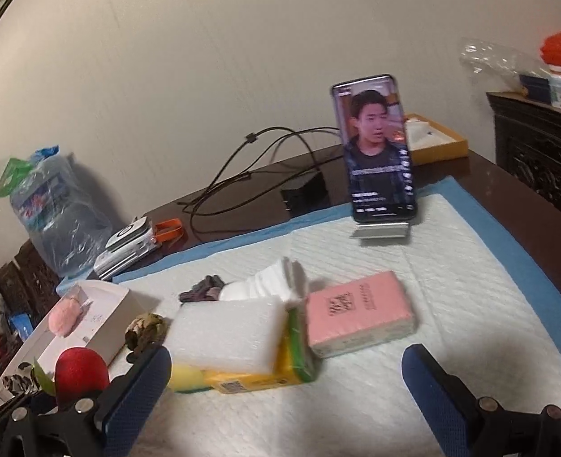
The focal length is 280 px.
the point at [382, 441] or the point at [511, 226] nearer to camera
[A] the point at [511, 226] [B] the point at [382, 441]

[B]

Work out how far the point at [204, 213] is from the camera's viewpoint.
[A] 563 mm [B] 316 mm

[A]

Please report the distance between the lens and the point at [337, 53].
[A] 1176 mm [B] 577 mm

[B]

